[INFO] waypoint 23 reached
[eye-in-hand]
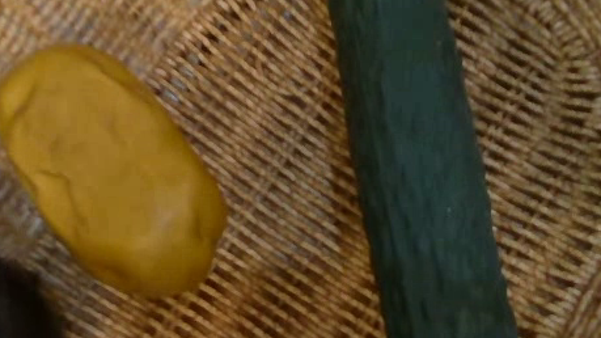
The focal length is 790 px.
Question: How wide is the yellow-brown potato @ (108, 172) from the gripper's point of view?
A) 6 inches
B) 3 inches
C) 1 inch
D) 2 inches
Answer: D

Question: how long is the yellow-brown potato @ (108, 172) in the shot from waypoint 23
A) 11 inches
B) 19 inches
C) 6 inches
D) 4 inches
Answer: D

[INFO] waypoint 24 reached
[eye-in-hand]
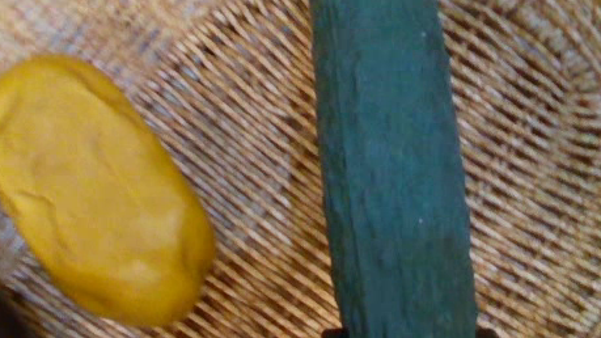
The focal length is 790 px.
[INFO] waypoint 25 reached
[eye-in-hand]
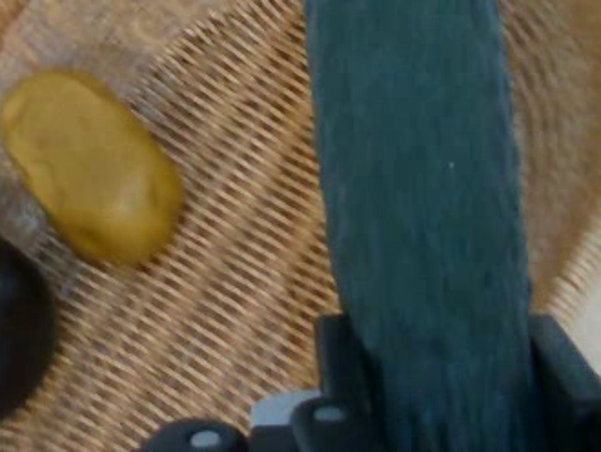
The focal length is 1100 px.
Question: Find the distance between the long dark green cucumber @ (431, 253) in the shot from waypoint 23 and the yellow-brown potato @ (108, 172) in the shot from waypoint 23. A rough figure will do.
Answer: 4 inches

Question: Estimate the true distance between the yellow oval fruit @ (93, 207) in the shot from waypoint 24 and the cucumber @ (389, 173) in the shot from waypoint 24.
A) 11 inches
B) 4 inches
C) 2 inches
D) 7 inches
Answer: B

